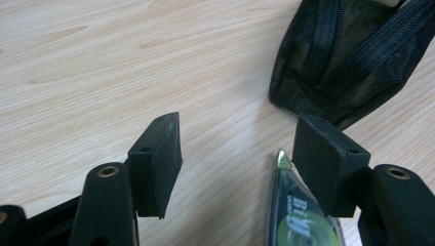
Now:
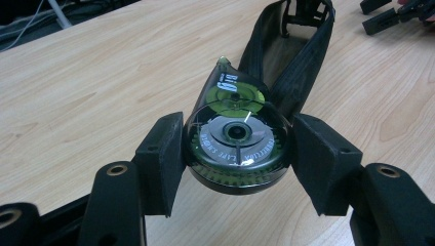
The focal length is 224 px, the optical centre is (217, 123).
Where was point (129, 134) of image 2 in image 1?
[118, 89]
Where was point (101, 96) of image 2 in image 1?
[93, 32]
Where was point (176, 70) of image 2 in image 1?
[200, 15]
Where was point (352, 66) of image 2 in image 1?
out of view
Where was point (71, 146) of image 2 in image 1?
[37, 89]
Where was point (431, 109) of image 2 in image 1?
out of view
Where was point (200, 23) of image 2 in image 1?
out of view
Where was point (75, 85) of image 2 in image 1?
[64, 12]
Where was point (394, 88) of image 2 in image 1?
out of view
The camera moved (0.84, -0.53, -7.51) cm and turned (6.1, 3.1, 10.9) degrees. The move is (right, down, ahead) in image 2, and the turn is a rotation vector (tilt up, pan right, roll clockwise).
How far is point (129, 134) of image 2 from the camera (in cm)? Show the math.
Match in image 1: (118, 89)
Lens distortion: small
With the camera's turn undone = (118, 89) rotated by (-6.1, -3.1, -10.9) degrees = (101, 133)
Disparity in x = 101 - 129 = -28 px
Pixels from centre = 101 - 217 = -116 px
Depth = (focal length · move right - pixels from centre · move ahead) / disparity = (224 · 0.84 - (-116) · (-7.51)) / (-28) = (188.16 - 871.16) / (-28) = -683 / (-28) = 24.4 cm
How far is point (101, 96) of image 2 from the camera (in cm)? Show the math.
Match in image 1: (93, 32)
Lens distortion: small
With the camera's turn undone = (93, 32) rotated by (-6.1, -3.1, -10.9) degrees = (68, 82)
Disparity in x = 68 - 101 = -33 px
Pixels from centre = 68 - 217 = -149 px
Depth = (focal length · move right - pixels from centre · move ahead) / disparity = (224 · 0.84 - (-149) · (-7.51)) / (-33) = (188.16 - 1118.99) / (-33) = -930.83 / (-33) = 28.2 cm
